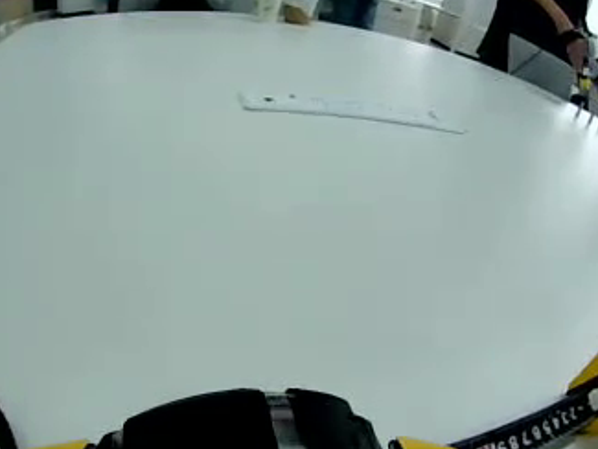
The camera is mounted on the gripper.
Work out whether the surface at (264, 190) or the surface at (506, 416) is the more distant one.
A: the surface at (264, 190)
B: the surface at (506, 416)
A
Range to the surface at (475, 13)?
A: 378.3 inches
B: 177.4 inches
B
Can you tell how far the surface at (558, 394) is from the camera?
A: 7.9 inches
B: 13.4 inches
A
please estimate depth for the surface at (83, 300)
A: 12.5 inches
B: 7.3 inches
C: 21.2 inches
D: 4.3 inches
B
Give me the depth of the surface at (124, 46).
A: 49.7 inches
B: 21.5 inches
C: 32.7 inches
B
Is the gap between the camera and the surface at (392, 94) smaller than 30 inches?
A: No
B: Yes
B
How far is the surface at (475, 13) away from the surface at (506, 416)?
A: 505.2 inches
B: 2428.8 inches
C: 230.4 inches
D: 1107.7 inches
C
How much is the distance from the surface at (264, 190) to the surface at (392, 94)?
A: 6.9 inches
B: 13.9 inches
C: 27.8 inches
B
